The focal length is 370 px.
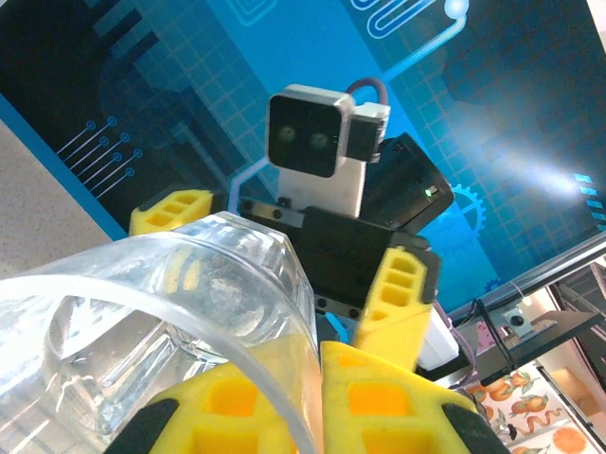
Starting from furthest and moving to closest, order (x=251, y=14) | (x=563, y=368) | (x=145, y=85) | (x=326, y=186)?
(x=563, y=368) > (x=145, y=85) > (x=251, y=14) > (x=326, y=186)

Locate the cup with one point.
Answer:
(180, 311)

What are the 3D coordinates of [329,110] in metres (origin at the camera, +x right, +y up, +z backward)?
(0.013, 0.058, -0.183)

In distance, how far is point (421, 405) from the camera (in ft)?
0.20

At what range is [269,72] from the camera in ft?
2.18

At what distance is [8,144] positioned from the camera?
0.62 meters

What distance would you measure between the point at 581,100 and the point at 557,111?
43mm

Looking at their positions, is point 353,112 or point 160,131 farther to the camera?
point 160,131

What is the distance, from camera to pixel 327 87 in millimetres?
670

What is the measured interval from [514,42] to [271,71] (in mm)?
428

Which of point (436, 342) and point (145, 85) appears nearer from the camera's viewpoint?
point (436, 342)

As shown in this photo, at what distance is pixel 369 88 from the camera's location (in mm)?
659

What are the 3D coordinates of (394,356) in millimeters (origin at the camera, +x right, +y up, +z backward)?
(35, -49, -139)

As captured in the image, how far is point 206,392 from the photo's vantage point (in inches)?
2.62

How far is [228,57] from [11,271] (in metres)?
0.48

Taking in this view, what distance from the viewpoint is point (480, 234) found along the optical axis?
0.76m

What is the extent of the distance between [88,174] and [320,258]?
0.70m

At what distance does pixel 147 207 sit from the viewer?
0.612ft
